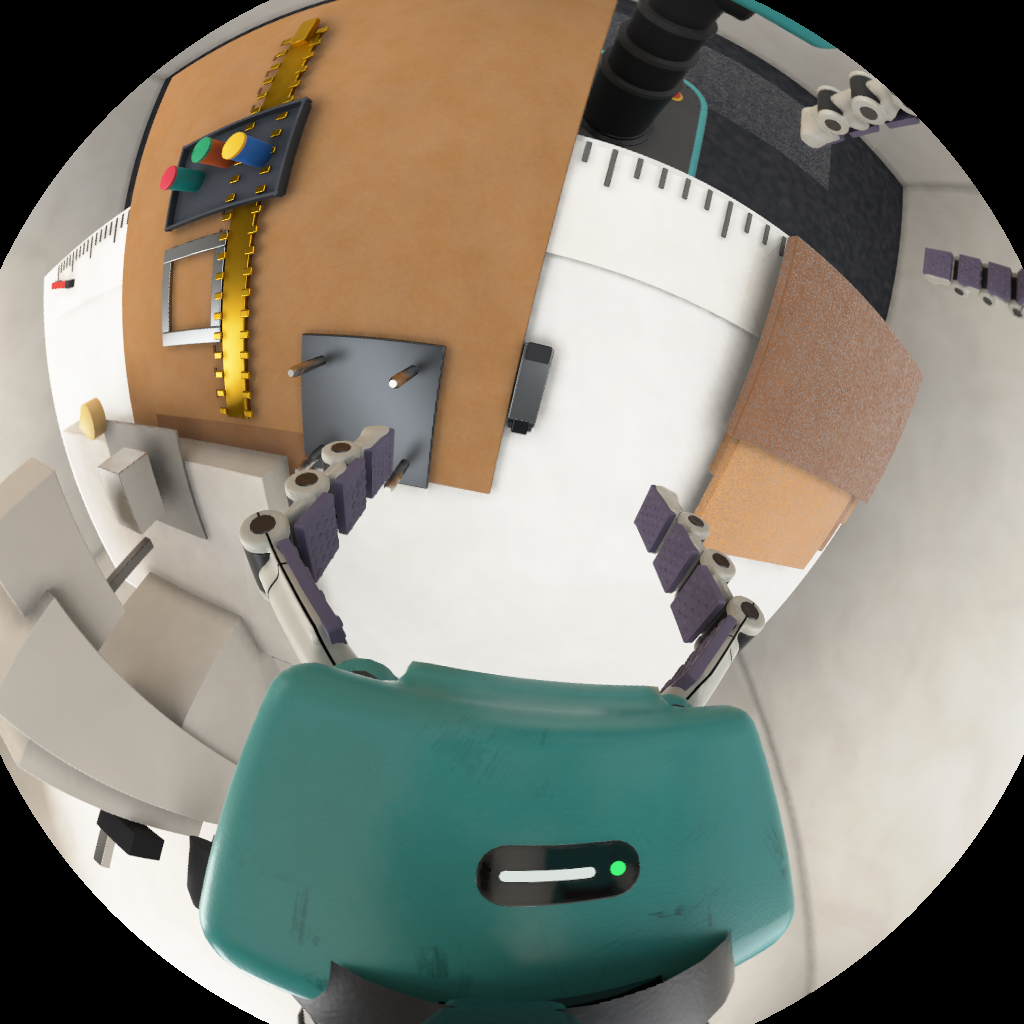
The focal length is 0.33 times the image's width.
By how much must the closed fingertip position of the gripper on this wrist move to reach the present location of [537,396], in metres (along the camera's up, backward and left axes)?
(0.102, -0.186, -0.021)

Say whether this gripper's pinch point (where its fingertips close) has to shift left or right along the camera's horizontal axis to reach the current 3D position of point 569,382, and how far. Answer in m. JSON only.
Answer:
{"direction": "right", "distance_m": 0.056}

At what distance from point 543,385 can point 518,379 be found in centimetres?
2.6

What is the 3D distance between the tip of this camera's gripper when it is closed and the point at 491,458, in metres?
0.24

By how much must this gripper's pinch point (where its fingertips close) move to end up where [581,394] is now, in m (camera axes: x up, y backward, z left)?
(0.111, -0.199, -0.070)

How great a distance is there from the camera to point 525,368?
0.32 m

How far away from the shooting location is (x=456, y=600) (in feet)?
1.76

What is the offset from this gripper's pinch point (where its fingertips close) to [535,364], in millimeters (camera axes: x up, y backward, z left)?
(130, -167, -19)

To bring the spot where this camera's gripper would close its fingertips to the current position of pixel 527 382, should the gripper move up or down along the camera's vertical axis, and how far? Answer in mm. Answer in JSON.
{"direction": "up", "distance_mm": 115}

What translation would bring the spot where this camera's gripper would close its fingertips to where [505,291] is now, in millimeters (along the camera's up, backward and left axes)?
(196, -132, 11)

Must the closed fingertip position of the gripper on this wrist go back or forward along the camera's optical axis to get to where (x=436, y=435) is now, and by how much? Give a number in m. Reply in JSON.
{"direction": "forward", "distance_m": 0.220}

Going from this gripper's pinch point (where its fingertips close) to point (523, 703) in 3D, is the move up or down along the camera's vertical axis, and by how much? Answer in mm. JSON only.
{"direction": "down", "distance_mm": 44}

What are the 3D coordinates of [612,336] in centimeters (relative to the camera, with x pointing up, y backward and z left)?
(18.1, -31.0, -10.3)

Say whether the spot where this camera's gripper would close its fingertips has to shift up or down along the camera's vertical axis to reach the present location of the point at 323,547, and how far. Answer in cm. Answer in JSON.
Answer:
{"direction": "down", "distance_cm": 2.6}

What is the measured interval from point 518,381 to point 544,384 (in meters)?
0.03

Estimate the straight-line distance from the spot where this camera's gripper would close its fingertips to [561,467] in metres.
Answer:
0.26

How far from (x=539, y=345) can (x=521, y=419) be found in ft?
0.27

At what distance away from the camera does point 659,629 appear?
1.882 feet

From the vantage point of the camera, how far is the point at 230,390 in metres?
0.32

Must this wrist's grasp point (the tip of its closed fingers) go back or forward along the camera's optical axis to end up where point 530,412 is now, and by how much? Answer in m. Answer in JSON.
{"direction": "forward", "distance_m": 0.196}
